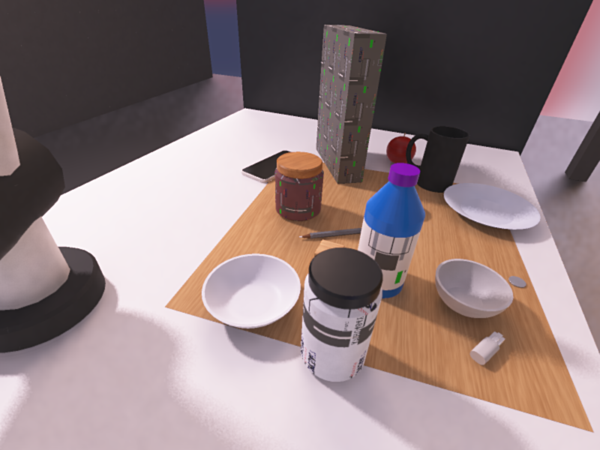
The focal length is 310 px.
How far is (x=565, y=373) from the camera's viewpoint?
32.0 centimetres

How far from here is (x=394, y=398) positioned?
29.5 centimetres

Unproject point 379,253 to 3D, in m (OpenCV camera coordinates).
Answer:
(0.091, 0.033, 0.357)

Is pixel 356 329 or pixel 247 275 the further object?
pixel 247 275

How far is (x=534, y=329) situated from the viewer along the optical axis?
1.192ft

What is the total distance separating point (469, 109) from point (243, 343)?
0.815m

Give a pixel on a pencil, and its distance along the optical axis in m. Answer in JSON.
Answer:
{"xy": [332, 233], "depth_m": 0.489}

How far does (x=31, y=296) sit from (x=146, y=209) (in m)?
0.240

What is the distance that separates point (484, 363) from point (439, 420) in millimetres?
82

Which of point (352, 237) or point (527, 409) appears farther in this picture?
point (352, 237)

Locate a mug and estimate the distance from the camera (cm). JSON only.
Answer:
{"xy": [439, 157], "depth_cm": 58.4}

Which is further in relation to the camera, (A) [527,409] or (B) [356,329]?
(A) [527,409]

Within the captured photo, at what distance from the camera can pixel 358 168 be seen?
62.5 cm

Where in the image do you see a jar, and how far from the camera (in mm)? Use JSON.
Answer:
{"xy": [340, 312], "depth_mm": 245}

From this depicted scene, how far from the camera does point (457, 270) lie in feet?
1.345

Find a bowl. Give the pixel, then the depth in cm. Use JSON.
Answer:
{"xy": [250, 290], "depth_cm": 39.2}

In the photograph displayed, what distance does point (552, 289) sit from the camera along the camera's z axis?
416 mm

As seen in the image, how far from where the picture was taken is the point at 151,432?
26.6cm

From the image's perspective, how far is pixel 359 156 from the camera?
0.610 meters

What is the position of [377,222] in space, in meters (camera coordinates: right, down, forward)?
(0.084, -0.003, 0.339)

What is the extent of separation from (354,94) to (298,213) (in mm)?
228
